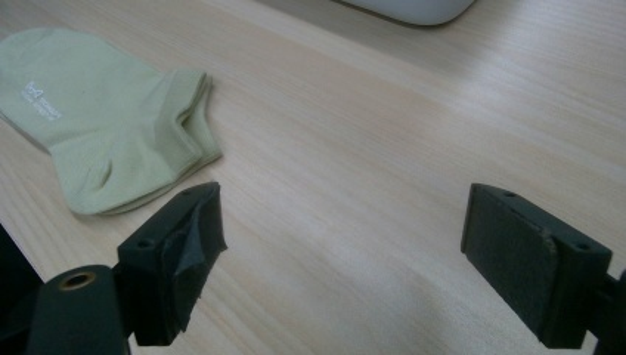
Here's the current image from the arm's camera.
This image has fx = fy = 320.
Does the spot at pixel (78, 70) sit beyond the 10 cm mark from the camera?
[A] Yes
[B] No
[A]

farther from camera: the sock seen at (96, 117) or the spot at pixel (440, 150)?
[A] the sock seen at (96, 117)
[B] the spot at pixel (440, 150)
[A]

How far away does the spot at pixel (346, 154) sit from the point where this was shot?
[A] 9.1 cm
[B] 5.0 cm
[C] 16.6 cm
[C]

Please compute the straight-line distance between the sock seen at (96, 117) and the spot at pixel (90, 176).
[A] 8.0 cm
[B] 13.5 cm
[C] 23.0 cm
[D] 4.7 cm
[D]

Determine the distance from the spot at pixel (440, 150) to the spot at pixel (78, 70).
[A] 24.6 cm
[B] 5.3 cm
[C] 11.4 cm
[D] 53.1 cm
[A]

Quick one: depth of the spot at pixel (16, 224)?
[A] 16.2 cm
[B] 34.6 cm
[A]

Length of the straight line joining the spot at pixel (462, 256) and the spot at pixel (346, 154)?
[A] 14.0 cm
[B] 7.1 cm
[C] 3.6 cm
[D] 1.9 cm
[B]

